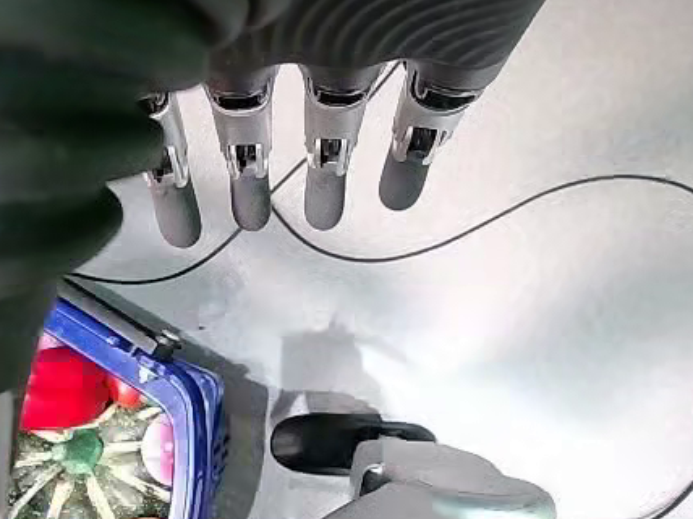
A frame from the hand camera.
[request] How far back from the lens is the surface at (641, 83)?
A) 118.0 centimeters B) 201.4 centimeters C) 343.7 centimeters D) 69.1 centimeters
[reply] D) 69.1 centimeters
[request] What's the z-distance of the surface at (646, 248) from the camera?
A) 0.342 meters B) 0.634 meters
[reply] B) 0.634 meters
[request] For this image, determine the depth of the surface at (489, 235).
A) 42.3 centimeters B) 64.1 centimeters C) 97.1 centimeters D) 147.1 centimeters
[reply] B) 64.1 centimeters
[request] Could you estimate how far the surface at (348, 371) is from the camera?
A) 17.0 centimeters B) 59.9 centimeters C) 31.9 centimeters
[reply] B) 59.9 centimeters
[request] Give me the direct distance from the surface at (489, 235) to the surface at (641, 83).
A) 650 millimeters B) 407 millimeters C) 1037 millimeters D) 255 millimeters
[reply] D) 255 millimeters
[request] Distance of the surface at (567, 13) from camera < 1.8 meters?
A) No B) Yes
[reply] B) Yes
